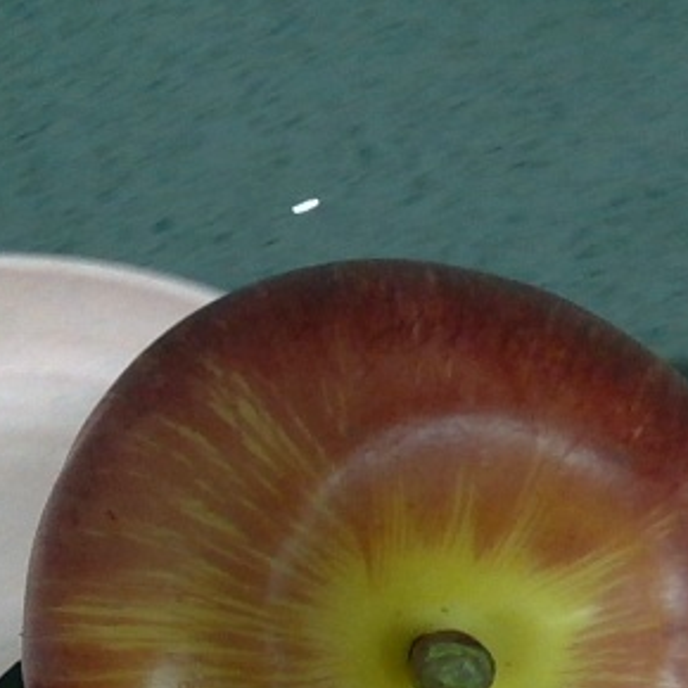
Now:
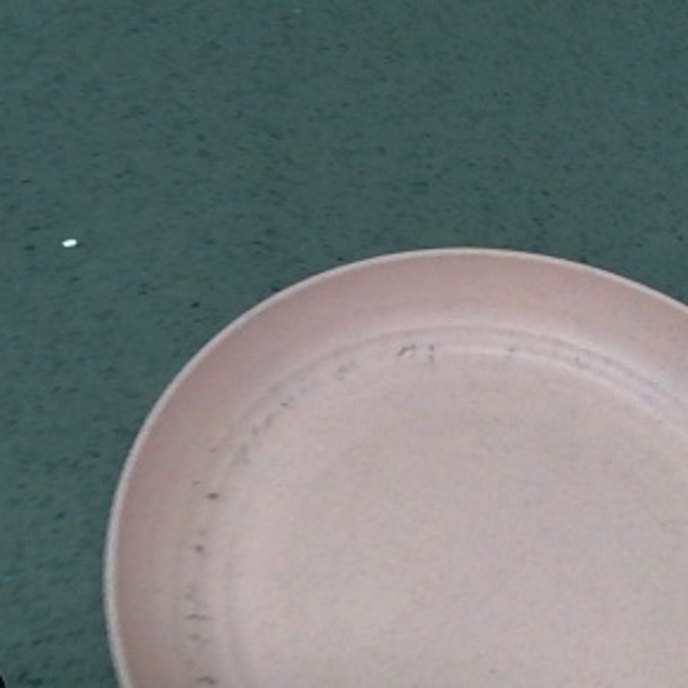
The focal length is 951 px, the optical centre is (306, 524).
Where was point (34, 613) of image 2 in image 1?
out of view
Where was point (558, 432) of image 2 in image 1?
hidden
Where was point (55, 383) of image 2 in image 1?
out of view
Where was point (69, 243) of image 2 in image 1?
out of view
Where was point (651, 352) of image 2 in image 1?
hidden
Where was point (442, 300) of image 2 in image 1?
out of view
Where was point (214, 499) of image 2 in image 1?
out of view
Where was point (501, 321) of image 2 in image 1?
out of view
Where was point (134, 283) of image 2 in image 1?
out of view
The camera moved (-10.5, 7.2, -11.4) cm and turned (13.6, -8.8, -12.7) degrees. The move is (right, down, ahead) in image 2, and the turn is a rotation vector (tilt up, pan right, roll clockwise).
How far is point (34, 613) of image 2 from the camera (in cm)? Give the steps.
Same point in image 1: out of view, so can't triangulate
Depth ≈ 27.2 cm
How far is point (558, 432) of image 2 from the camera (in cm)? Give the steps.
Same point in image 1: hidden, so can't triangulate
Depth ≈ 30.8 cm
